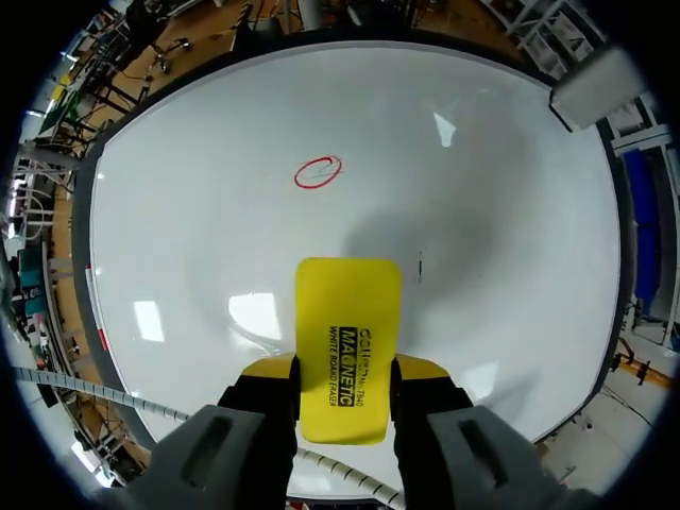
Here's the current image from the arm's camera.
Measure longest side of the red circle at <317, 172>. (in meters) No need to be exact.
Probably 0.04 m.

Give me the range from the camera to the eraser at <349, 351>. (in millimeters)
Somewhere near 90 mm.

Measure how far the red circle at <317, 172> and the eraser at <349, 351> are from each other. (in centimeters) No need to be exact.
My estimate is 13 cm.

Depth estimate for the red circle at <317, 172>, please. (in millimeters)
162 mm or so.

